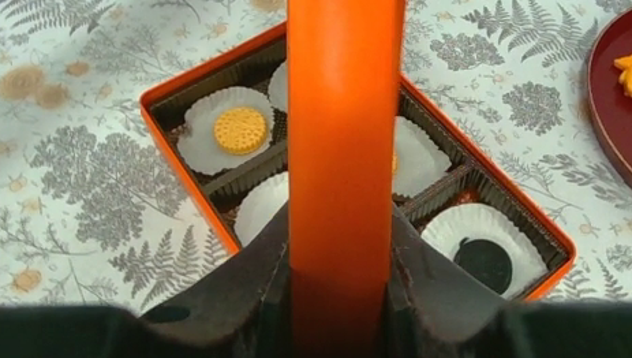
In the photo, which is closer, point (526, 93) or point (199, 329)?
point (199, 329)

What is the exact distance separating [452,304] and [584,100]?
1.773 feet

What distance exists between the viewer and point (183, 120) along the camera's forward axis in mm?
536

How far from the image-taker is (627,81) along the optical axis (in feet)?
1.78

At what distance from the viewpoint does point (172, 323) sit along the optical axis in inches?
2.89

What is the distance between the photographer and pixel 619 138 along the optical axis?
1.728ft

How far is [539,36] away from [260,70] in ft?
0.96

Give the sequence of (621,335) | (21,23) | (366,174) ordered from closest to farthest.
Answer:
(621,335), (366,174), (21,23)

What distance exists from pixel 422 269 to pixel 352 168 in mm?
20

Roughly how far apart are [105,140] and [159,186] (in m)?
0.07

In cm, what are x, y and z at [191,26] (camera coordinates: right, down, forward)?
(-13.1, -16.1, 62.0)

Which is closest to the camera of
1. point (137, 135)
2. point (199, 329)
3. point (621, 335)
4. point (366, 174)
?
point (621, 335)

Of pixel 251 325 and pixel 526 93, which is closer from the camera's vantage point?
pixel 251 325

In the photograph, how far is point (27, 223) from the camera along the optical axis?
19.96 inches

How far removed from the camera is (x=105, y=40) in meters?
0.61

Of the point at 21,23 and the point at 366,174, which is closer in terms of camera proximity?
the point at 366,174

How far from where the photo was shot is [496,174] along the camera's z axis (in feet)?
1.49

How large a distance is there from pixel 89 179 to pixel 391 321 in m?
0.48

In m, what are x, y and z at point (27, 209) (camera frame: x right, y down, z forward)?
(-0.244, 0.025, 0.514)

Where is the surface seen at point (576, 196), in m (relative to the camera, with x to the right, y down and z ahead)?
(0.225, 0.015, 0.501)

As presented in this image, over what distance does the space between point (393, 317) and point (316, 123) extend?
0.03 metres

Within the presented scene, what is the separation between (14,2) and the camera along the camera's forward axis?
649mm

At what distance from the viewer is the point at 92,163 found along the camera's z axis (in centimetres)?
53.6
